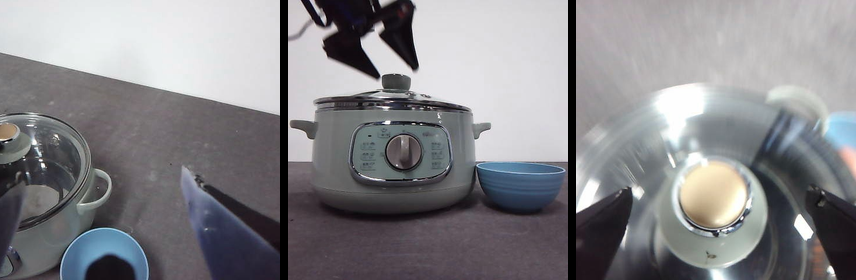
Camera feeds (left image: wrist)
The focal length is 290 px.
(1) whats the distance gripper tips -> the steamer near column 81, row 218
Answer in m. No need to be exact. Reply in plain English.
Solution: The steamer near column 81, row 218 is located 0.31 m from the end effector's fingertips.
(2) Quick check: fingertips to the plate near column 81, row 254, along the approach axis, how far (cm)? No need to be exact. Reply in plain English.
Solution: The forward distance from the fingertips along the tool axis to the plate near column 81, row 254 is 22 cm.
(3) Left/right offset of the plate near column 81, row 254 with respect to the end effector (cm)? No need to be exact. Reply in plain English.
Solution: Taken left-right from the claw, the plate near column 81, row 254 is located 3 cm to the left.
